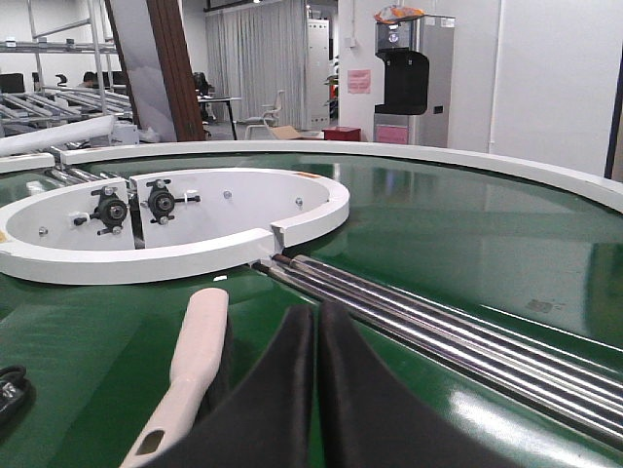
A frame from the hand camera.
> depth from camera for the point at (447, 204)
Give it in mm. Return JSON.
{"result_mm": 975}
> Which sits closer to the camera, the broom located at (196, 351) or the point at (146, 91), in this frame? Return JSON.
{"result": "broom located at (196, 351)"}
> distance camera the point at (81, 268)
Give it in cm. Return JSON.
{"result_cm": 61.0}
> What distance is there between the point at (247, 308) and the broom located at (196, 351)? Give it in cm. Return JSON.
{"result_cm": 19.0}
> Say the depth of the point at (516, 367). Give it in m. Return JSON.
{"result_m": 0.441}
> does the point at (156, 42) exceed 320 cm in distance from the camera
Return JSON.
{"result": false}
